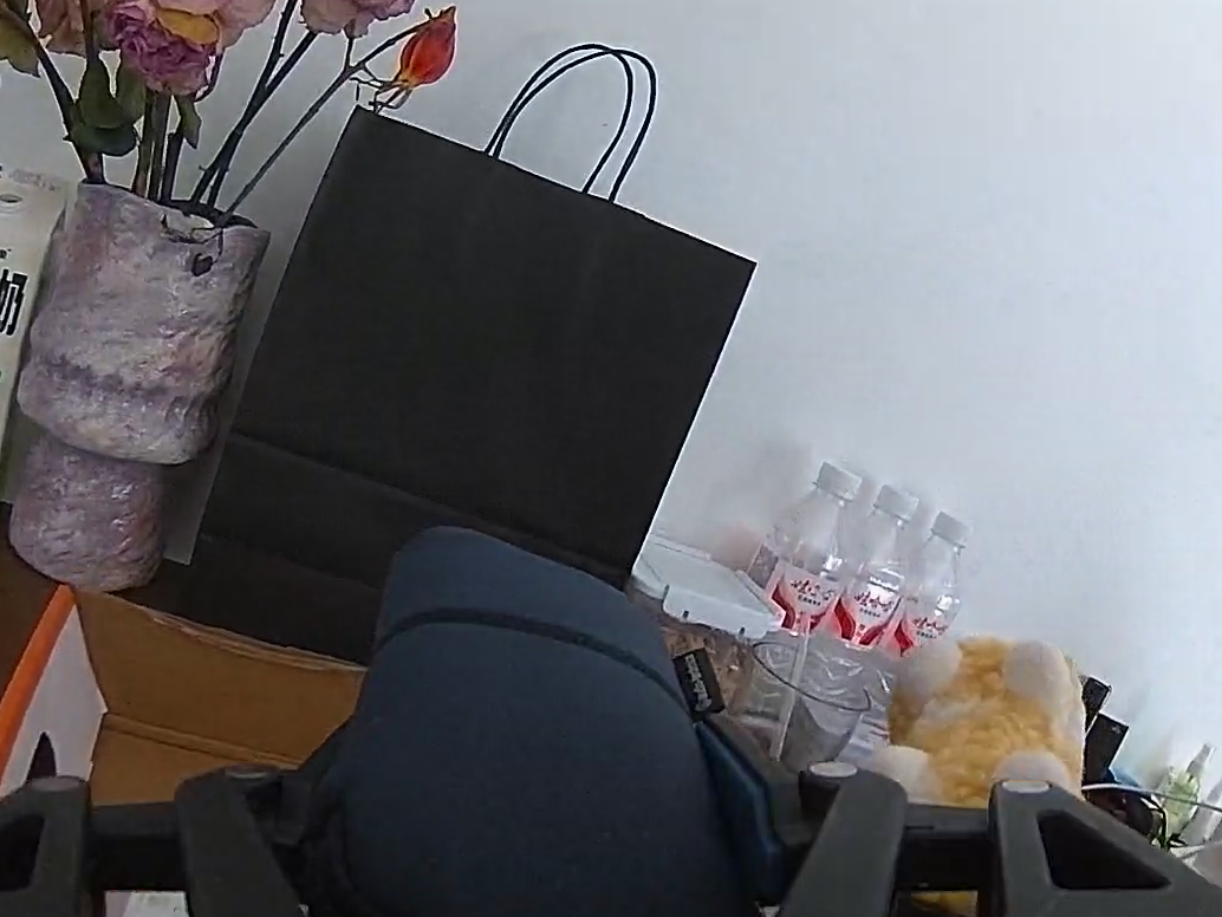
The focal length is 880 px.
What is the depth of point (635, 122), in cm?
56.8
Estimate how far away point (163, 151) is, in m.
0.422
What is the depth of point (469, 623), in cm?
13.9
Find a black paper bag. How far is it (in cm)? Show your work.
Position in the image: (489, 348)
Endpoints: (257, 353), (655, 506)
Span in the image = √((655 - 257)² + (506 - 353)²) = 426 px
True span ≈ 24.9 cm
Distance = focal length × true span / span in the image = 880 × 24.9 / 426 = 51.4 cm
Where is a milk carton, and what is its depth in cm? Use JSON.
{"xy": [4, 220], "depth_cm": 44.2}
